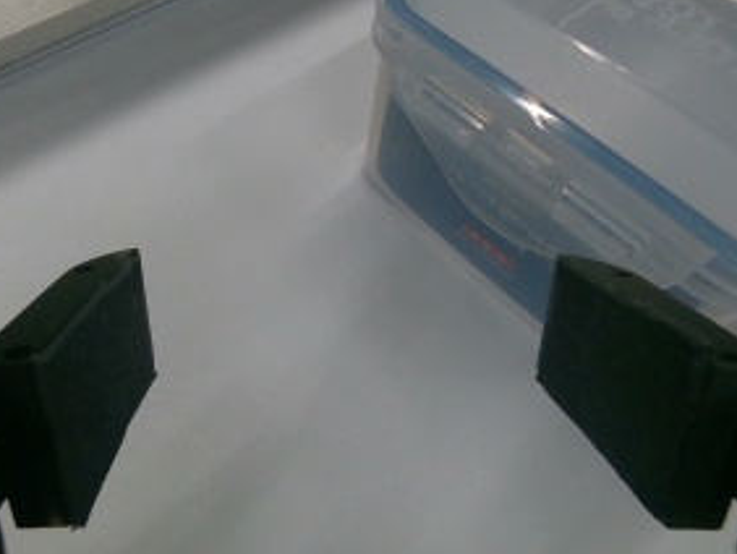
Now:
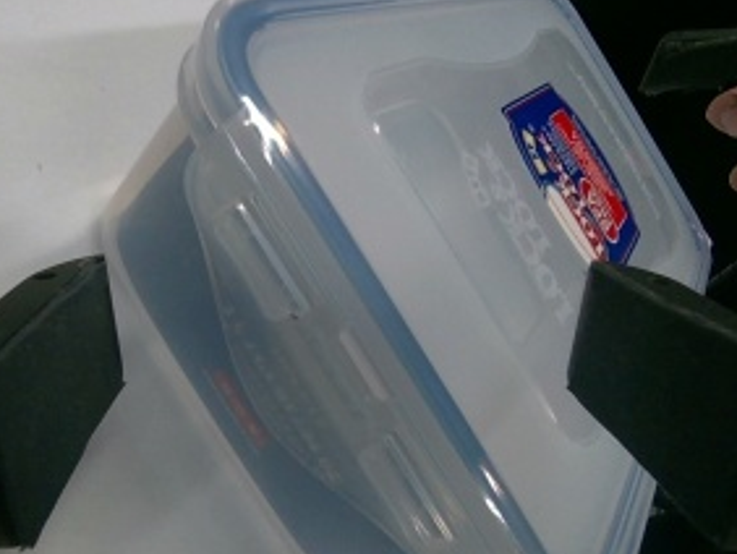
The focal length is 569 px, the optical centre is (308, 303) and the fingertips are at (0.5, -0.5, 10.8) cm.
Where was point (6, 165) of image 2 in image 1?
[301, 152]
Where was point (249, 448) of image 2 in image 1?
[505, 276]
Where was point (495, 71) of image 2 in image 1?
out of view
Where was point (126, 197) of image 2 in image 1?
[373, 137]
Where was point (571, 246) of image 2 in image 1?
out of view
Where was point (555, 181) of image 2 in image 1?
out of view
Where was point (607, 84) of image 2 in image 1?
out of view
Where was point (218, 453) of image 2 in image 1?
[487, 294]
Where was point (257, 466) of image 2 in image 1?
[516, 289]
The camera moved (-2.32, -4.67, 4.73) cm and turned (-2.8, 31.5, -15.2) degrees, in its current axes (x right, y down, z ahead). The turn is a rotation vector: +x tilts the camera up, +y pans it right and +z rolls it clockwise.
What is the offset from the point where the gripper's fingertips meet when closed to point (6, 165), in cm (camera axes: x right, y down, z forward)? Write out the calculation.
In image 1: (301, 152)
Lens distortion: small
Without the rotation = (301, 152) rotated by (2.8, -31.5, 15.2) degrees = (7, 52)
Parallax in y = 52 - 165 = -113 px
Pixels from centre = 52 - 303 = -251 px
Depth = (focal length × move down - pixels from centre × move ahead) / parallax = (569 × (-4.67) - (-251) × 4.73) / (-113) = (-2657.23 - (-1187.23)) / (-113) = -1470 / (-113) = 13.0 cm
Right of the camera = (x - centre x) × depth / focal length = (6 - 308) × 13.0 / 569 = -6.9 cm
Down from the camera = (y - centre y) × depth / focal length = (165 - 303) × 13.0 / 569 = -3.2 cm
Offset = (right, down, depth) - fingertips = (-6.9, -3.2, 13.0) - (0.5, -0.5, 10.8) = (-7.4, -2.7, 2.2) cm
Between the fingers? no
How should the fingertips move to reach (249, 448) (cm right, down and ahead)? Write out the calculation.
In image 1: (505, 276)
Lens distortion: small
Without the rotation = (505, 276) rotated by (2.8, -31.5, 15.2) degrees = (190, 259)
Parallax in y = 259 - 448 = -189 px
Pixels from centre = 259 - 303 = -44 px
Depth = (focal length × move down - pixels from centre × move ahead) / parallax = (569 × (-4.67) - (-44) × 4.73) / (-189) = (-2657.23 - (-208.12)) / (-189) = -2449.11 / (-189) = 13.0 cm
Right of the camera = (x - centre x) × depth / focal length = (249 - 308) × 13.0 / 569 = -1.3 cm
Down from the camera = (y - centre y) × depth / focal length = (448 - 303) × 13.0 / 569 = 3.3 cm
Offset = (right, down, depth) - fingertips = (-1.3, 3.3, 13.0) - (0.5, -0.5, 10.8) = (-1.8, 3.8, 2.2) cm
Between the fingers? no
